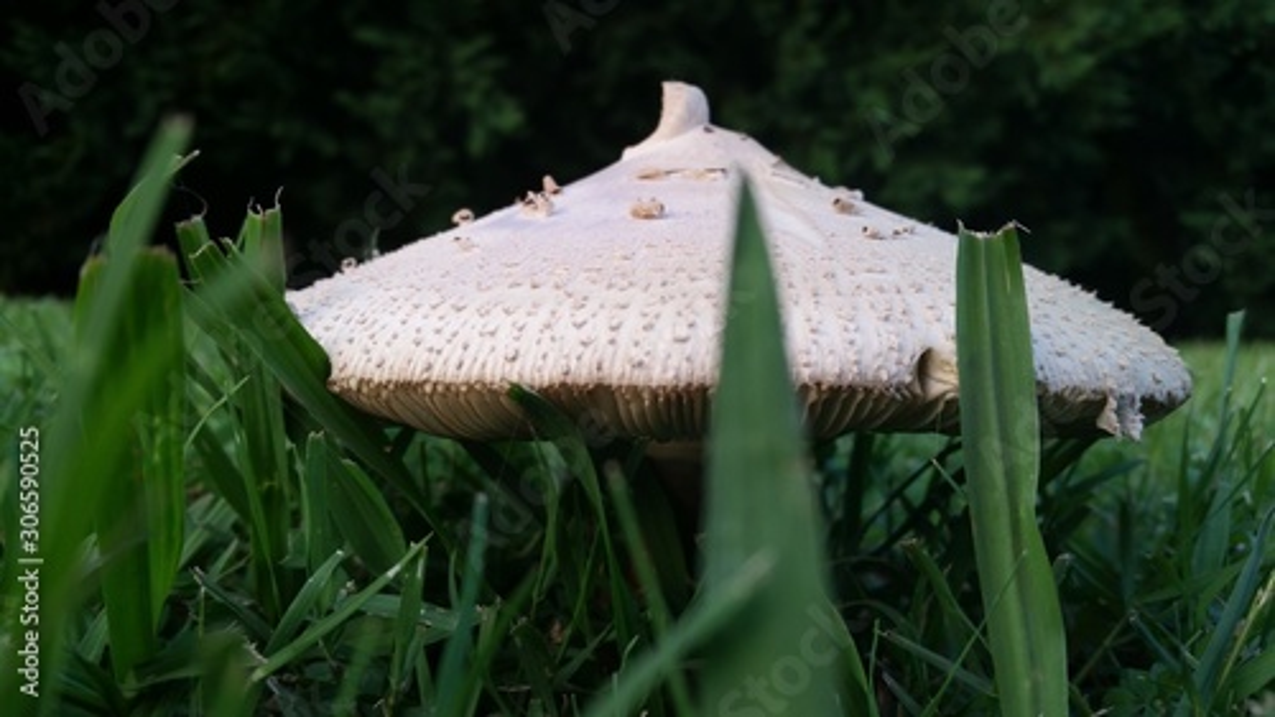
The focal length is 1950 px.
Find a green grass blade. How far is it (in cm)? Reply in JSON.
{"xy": [1008, 475], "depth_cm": 27.2}
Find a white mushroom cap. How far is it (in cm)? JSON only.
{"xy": [664, 304], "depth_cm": 29.7}
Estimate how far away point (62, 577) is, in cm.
22.6
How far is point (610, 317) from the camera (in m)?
0.296
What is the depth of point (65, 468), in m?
0.222
